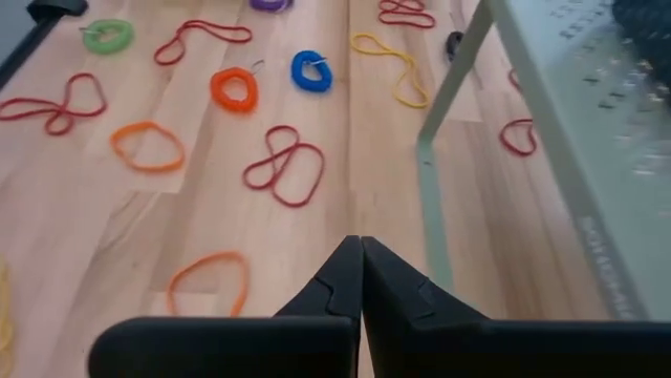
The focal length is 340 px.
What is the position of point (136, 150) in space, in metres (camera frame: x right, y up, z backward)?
(-0.169, 0.035, -0.292)

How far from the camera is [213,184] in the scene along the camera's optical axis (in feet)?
0.92

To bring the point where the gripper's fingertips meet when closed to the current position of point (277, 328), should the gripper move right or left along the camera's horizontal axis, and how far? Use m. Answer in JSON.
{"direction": "left", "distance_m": 0.016}

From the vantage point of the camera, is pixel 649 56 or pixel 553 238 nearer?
pixel 649 56

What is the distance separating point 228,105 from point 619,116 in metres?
0.29

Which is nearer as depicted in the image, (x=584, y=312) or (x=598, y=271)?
(x=598, y=271)

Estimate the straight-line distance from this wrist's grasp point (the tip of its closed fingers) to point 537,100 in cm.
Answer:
9.6

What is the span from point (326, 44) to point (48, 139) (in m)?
0.29

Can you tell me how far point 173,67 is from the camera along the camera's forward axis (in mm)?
353

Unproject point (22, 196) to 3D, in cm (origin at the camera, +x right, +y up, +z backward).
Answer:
(-24.1, -0.4, -26.1)

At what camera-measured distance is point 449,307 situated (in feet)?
0.21

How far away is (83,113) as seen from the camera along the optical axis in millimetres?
309

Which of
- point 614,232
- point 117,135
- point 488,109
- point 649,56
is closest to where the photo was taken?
point 614,232

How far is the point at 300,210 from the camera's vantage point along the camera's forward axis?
0.27 meters

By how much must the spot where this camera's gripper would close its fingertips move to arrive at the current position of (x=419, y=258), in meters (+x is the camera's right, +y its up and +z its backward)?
(0.055, -0.032, -0.147)

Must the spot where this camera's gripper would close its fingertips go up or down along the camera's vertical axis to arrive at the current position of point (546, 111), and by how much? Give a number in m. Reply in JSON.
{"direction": "up", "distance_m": 0.049}

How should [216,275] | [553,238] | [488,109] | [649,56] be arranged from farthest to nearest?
[488,109] > [553,238] > [216,275] > [649,56]

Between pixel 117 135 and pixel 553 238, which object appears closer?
pixel 553 238

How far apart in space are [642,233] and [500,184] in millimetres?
210

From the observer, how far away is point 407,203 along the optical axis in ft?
0.93

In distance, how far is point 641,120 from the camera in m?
0.13

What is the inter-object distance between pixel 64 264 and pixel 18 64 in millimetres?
244

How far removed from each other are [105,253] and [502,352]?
10.87 inches

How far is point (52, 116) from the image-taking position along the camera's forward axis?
306mm

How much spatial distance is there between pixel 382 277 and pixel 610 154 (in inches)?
3.89

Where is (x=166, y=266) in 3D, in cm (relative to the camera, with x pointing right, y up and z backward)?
(-11.8, -5.3, -23.9)

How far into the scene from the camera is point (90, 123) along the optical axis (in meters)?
0.31
